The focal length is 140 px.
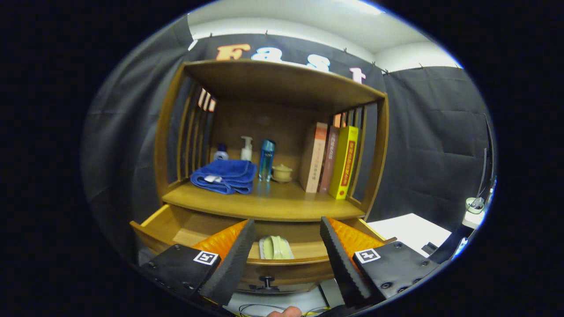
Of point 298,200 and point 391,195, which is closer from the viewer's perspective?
point 298,200

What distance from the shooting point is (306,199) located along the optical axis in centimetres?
43.7

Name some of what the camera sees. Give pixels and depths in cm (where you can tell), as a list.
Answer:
- blue tube bottle (266, 160): 59.3 cm
- shelf roof (282, 81): 36.4 cm
- pump bottle (246, 148): 59.4 cm
- clear wrapper (276, 248)
- small lidded cup (282, 173): 58.3 cm
- wooden drawer (180, 229): 29.3 cm

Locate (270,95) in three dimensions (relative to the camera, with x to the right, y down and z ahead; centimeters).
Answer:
(-6.2, -30.6, 50.0)

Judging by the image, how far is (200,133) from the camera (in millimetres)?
463

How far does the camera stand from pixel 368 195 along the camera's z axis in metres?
0.355

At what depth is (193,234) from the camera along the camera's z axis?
0.296 metres

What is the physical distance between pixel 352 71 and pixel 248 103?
1225 mm

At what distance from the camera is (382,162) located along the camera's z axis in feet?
1.071

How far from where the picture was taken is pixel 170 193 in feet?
0.947

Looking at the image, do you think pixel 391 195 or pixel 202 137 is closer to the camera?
pixel 202 137

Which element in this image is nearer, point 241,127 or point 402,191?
point 241,127

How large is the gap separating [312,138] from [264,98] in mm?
275

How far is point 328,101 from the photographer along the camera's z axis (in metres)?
0.474

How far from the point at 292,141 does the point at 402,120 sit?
1294 millimetres

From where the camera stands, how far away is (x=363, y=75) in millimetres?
1077

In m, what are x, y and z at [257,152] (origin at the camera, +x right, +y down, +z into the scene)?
(-0.131, -0.061, 0.642)

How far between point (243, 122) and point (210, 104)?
180 mm
